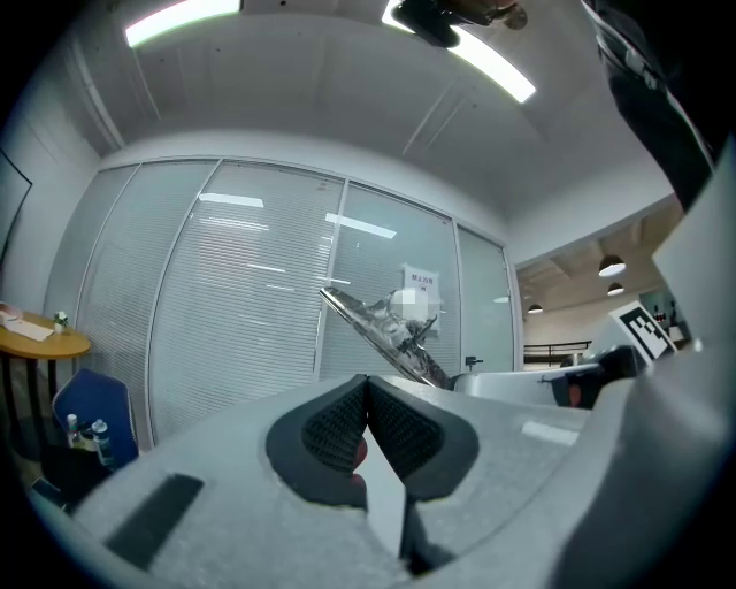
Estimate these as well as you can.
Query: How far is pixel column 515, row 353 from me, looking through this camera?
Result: about 153.7 cm
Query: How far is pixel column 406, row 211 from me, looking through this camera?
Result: about 138.6 cm
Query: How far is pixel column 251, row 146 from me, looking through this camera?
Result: about 103.1 cm
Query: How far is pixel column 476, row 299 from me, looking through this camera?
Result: about 147.6 cm
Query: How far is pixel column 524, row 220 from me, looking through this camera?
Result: about 167.4 cm
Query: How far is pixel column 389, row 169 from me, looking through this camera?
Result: about 143.9 cm
